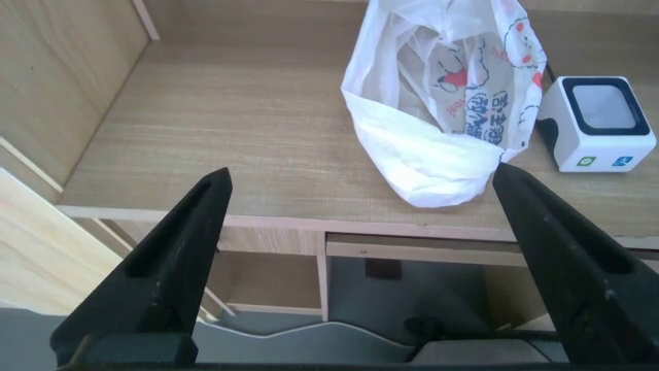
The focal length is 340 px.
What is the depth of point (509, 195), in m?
0.118
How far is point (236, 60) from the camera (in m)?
0.531
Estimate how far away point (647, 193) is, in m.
0.416
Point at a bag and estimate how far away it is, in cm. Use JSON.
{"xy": [443, 104], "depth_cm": 47.3}
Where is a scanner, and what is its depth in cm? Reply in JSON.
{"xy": [597, 122], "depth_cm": 39.7}
